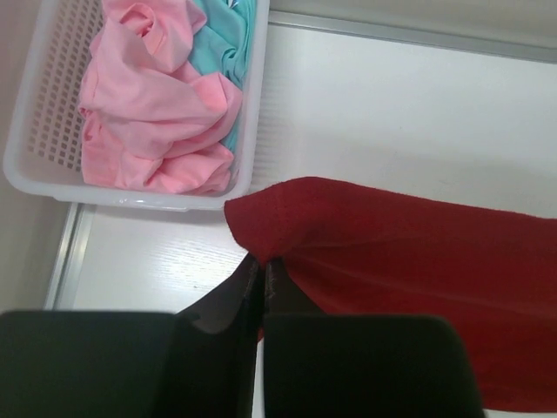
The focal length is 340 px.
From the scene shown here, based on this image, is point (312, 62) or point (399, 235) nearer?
point (399, 235)

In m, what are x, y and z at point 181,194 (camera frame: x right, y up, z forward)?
(-0.105, 0.019, 0.371)

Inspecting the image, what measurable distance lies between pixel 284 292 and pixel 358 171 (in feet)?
1.33

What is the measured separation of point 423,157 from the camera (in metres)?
0.48

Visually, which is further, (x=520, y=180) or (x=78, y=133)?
(x=520, y=180)

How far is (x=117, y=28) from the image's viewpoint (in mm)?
324

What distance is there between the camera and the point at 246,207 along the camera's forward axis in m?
0.14

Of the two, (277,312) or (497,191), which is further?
(497,191)

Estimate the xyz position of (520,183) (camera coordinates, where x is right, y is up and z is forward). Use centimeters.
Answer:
(34.2, 4.1, 47.7)

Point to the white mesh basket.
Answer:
(253, 113)

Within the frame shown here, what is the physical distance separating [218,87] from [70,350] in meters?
0.42

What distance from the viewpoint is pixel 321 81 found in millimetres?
499

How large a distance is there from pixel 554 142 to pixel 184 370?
62.2 centimetres

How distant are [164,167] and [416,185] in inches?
13.08

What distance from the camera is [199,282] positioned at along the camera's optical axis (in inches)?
17.33

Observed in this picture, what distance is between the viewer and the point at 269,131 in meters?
0.48

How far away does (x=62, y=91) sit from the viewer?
409mm

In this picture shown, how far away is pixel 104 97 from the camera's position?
1.056 ft
